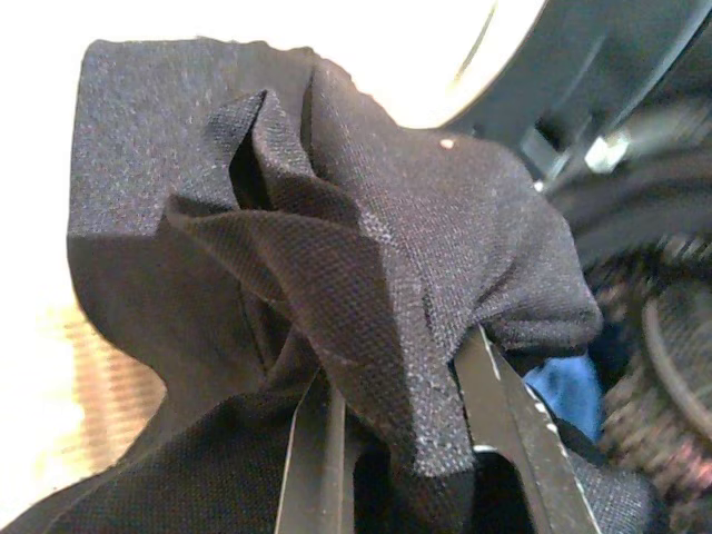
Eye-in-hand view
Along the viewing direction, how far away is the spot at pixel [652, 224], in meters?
0.235 m

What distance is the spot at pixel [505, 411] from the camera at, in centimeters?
7.2 cm

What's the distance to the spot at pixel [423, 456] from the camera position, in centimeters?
6.4 cm

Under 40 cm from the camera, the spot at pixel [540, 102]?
yes

